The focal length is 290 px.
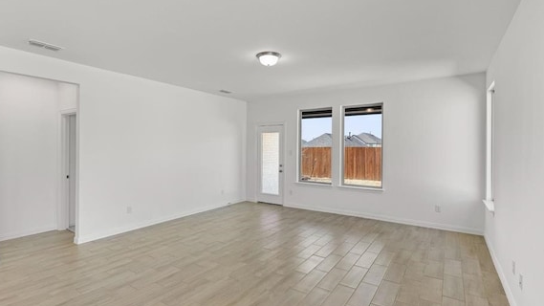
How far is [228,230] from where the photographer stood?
189 inches

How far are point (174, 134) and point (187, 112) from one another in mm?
563

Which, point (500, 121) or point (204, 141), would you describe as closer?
point (500, 121)

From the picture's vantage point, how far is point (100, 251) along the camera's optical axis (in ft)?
12.5

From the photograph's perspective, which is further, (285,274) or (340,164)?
(340,164)

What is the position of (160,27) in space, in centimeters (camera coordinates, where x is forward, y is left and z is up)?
(291, 111, 125)

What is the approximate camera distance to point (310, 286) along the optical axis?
2918 mm

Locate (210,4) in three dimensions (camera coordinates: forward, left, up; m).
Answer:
(2.45, 0.51, 1.24)

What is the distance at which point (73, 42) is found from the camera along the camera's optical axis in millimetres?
3291

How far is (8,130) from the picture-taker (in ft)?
14.3

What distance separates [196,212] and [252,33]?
4087 millimetres

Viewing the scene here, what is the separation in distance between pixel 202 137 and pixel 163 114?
106cm

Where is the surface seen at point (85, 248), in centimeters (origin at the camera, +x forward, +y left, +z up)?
(396, 254, -129)

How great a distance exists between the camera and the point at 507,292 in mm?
2736

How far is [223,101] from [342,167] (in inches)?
120

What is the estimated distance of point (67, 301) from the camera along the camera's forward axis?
2.58m

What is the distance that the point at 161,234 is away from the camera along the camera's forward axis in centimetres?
459

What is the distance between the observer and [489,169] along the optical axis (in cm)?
444

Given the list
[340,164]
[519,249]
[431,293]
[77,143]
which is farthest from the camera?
[340,164]

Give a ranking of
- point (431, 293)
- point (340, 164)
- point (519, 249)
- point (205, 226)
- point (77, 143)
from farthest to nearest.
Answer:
1. point (340, 164)
2. point (205, 226)
3. point (77, 143)
4. point (431, 293)
5. point (519, 249)

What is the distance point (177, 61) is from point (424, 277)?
13.2 feet

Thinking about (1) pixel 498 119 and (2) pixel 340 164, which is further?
(2) pixel 340 164

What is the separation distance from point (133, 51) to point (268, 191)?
4.48 meters
